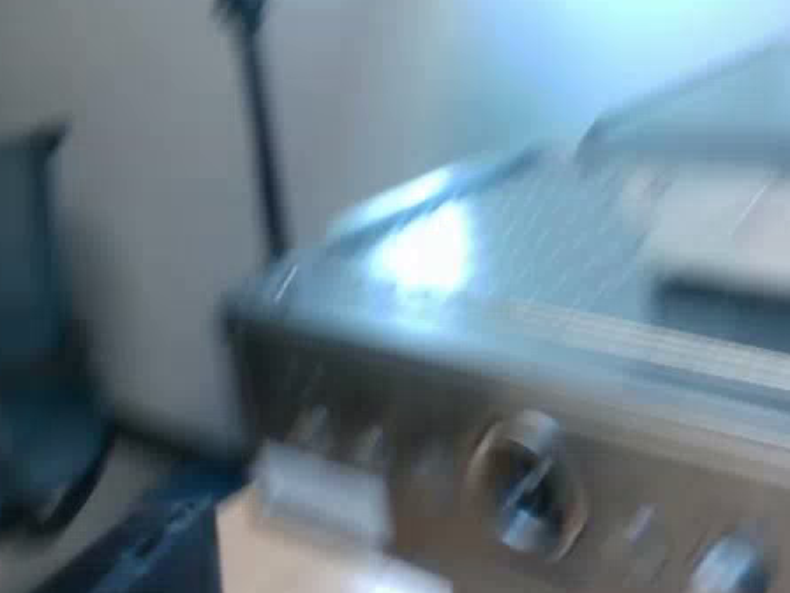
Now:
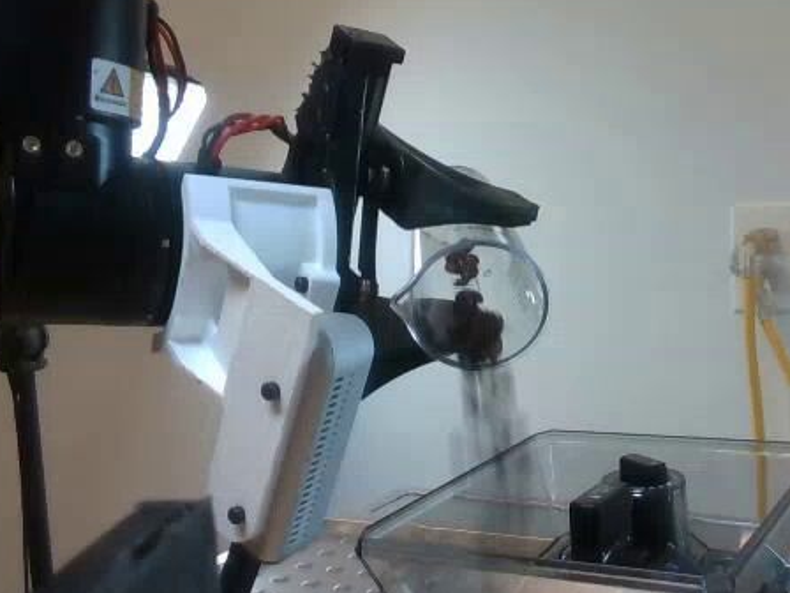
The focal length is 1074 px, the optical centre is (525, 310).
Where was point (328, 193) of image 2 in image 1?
out of view
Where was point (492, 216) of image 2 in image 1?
moved
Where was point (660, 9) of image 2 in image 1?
out of view
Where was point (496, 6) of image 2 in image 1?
out of view
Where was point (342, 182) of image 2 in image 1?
out of view
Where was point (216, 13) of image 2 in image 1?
out of view
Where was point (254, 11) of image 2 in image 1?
out of view
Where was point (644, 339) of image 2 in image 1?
out of view
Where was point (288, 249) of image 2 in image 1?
out of view
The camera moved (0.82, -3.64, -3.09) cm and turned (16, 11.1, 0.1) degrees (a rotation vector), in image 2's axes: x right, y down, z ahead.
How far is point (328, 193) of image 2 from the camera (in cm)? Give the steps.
Same point in image 1: out of view, so can't triangulate
Depth by eye ≈ 38.1 cm
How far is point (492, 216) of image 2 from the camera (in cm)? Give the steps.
Same point in image 1: it moved, so can't triangulate
Depth by eye ≈ 41.5 cm
